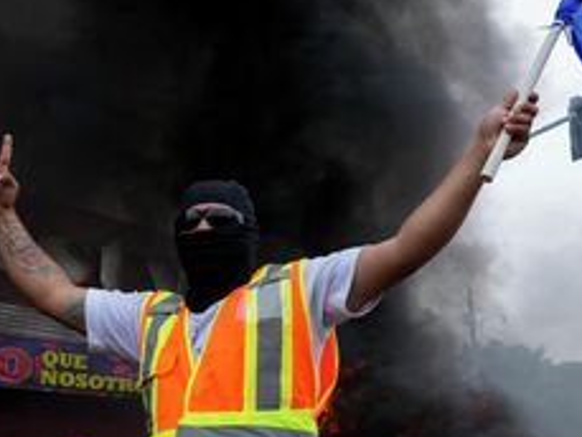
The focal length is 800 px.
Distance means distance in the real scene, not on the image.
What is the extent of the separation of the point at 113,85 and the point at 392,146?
3.33 m

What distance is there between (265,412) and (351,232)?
22.6 ft

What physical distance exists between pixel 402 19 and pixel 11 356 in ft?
23.5

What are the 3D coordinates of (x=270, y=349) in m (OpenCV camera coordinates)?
(-0.04, 0.27, 1.65)

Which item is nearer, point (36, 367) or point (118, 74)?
point (118, 74)

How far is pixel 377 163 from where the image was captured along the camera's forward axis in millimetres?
8593

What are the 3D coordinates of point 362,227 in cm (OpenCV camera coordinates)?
(76, 10, 847)

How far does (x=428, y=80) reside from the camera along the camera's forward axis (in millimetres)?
8771

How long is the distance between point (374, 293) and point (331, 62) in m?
6.99

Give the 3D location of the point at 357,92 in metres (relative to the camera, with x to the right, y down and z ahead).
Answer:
(0.70, -1.31, 8.42)

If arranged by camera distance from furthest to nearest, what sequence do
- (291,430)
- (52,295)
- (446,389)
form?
(446,389)
(52,295)
(291,430)

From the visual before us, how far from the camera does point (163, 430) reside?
5.54 ft

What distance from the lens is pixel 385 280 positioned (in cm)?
169

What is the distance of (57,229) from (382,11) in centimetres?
616

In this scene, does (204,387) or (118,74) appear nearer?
(204,387)

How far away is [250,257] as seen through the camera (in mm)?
1887

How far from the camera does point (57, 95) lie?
976 cm

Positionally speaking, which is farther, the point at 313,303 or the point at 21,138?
the point at 21,138

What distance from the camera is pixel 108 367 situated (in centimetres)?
1270

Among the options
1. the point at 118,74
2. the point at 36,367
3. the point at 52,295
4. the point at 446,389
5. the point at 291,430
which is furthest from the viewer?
the point at 36,367

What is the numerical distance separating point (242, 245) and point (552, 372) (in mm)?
57184

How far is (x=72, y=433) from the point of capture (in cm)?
1244

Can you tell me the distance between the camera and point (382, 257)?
1.68 meters
